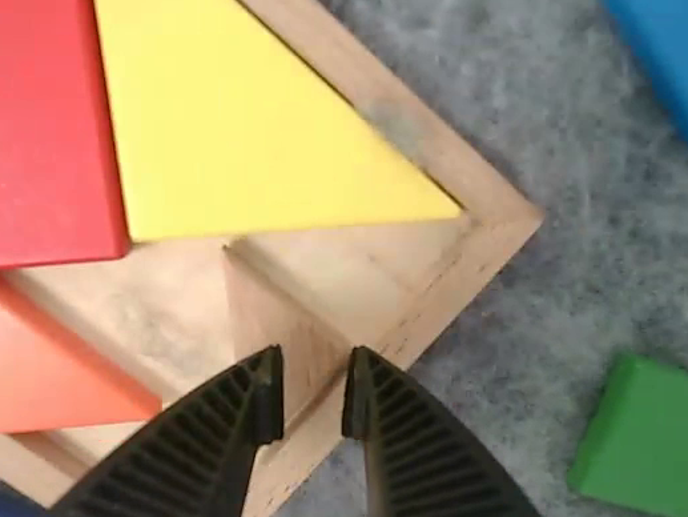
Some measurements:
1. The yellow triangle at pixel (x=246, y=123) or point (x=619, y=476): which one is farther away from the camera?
Point (x=619, y=476).
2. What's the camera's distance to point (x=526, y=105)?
135 mm.
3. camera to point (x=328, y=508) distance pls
152 mm.
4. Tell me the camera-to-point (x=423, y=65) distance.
132 mm.
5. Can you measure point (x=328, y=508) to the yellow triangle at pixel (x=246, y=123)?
97 mm.
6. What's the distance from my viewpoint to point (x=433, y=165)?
128 mm.
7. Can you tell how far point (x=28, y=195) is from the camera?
121 mm.
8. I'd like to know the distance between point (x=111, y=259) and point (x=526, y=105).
95 mm.
